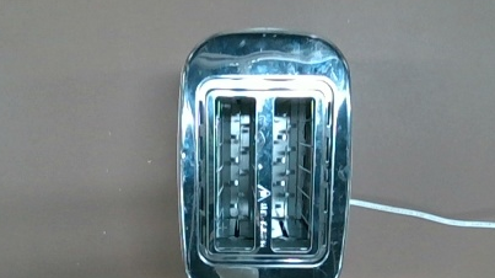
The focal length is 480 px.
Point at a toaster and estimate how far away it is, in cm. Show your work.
Position in the image: (267, 197)
Endpoints: (178, 167), (349, 167)
Apparent size = 349 - 178 = 171 px
Real size: about 15.4 cm
Distance = focal length * real size / apparent size = 480 * 15.4 / 171 = 43.2 cm
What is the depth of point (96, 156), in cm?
60.8
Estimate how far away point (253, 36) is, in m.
0.411
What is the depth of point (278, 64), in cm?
40.8
